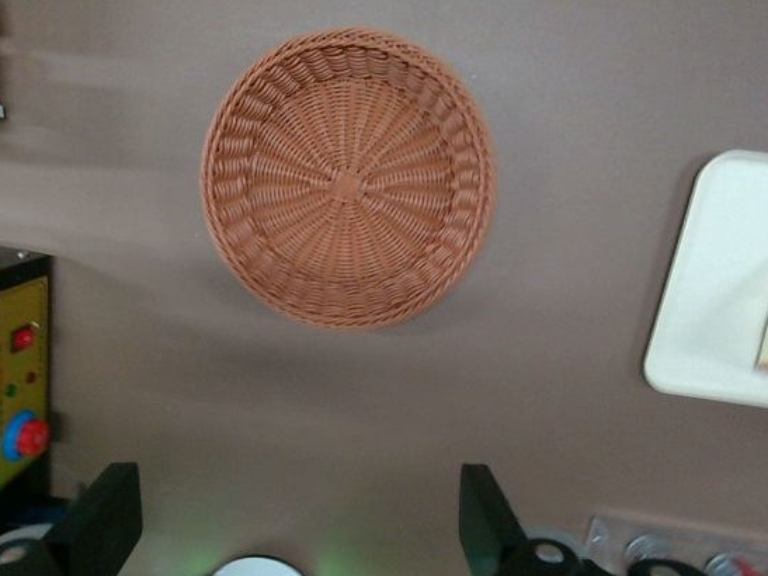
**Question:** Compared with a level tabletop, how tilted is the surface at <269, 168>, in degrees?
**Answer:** 2°

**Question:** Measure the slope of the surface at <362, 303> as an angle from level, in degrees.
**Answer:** 52°

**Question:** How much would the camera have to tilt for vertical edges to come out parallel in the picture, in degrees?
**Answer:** 77°

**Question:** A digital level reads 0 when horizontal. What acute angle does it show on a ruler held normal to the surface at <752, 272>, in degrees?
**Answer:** 90°

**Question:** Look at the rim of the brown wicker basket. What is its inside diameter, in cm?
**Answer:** 27.5 centimetres

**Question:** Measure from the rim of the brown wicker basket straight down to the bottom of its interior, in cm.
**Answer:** 4.6 centimetres

